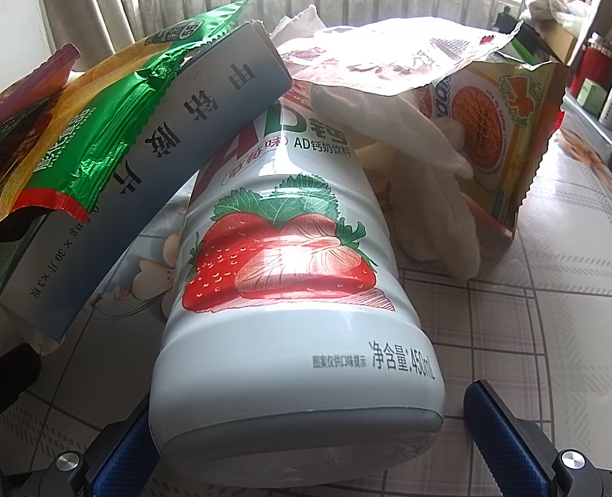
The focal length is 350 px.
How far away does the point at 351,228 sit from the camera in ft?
0.27

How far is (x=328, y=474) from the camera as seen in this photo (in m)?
0.07

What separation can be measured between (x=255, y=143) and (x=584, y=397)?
165mm

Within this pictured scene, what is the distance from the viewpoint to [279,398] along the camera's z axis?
50mm

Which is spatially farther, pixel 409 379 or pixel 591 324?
pixel 591 324

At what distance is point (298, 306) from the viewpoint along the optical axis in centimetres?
6.1

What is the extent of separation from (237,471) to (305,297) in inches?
1.70

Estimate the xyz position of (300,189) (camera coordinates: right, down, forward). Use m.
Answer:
(-0.002, -0.015, 0.089)

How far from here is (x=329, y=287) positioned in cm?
6.6

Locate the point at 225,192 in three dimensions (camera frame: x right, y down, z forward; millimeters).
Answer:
(-23, -16, 95)

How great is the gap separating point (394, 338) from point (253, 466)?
41 mm

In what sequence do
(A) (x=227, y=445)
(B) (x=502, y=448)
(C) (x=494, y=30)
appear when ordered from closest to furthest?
(A) (x=227, y=445) → (B) (x=502, y=448) → (C) (x=494, y=30)

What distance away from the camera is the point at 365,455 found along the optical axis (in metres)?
0.07

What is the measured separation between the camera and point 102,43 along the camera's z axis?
83.3 cm

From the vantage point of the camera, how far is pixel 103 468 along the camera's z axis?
57mm

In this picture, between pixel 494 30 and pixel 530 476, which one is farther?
pixel 494 30

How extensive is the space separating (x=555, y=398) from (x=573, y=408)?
1.0 cm

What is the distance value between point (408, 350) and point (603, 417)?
12.2cm

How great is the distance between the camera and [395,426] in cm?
5.3

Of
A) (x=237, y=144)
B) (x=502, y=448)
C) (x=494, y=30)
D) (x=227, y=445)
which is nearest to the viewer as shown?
(x=227, y=445)

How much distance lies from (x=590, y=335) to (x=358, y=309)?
134mm

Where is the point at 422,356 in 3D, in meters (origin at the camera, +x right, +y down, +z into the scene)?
(0.023, 0.021, 0.062)

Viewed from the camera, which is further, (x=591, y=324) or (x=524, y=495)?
(x=591, y=324)
